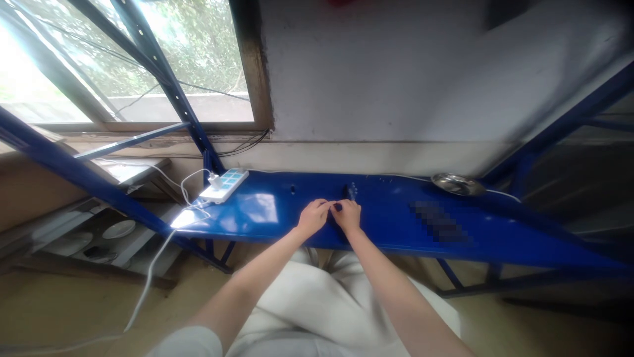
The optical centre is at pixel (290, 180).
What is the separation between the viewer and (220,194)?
554 mm

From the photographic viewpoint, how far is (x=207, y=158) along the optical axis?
2.202 ft

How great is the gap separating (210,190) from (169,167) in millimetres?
422

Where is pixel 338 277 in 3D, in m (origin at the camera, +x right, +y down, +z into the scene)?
(0.127, 0.342, 0.413)

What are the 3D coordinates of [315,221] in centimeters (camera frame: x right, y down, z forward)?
(6.3, 13.7, 39.6)

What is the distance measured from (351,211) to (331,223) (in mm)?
69

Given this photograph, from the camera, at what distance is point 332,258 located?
527 millimetres

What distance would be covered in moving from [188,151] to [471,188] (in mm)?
1195

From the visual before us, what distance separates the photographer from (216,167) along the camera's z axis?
737mm

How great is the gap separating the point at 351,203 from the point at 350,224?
7.8cm

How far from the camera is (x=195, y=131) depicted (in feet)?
1.959

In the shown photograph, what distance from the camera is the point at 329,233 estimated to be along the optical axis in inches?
17.03

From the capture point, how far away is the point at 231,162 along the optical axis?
29.01 inches

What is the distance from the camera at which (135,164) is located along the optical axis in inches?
27.60

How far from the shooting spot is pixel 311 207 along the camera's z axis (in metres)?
0.419

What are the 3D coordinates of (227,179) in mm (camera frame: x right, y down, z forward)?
(-256, -8, 632)
